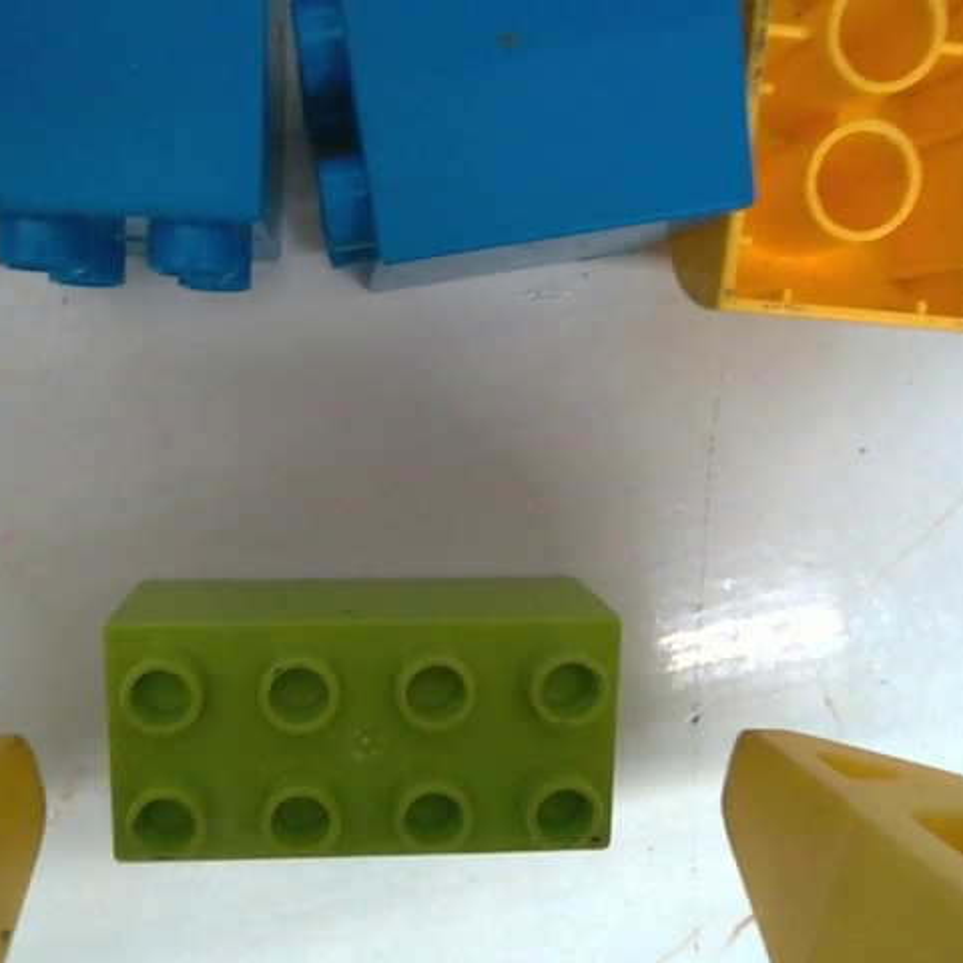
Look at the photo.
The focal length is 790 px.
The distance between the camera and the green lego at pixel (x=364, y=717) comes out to 9 centimetres.
